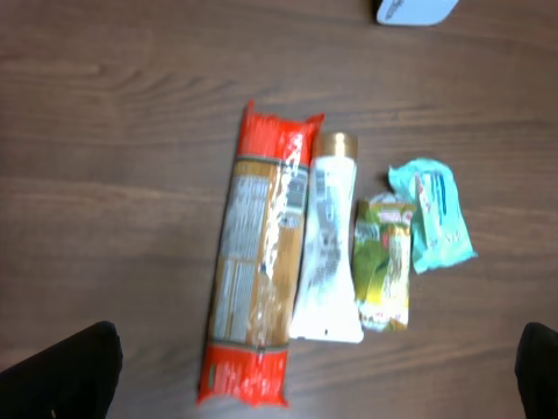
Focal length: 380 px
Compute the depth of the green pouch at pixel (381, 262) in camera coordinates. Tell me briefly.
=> About 37.1 cm from the camera.
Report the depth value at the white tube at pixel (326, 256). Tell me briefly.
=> It's about 37.6 cm away.
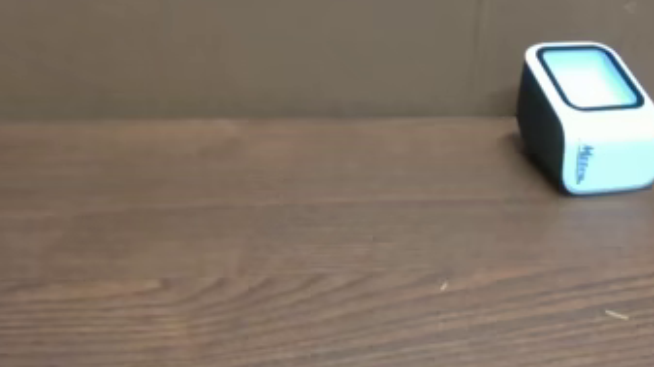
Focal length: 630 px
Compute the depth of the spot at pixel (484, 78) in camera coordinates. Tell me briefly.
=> About 61.8 cm from the camera.
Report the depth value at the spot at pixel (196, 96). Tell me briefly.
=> It's about 62.8 cm away.
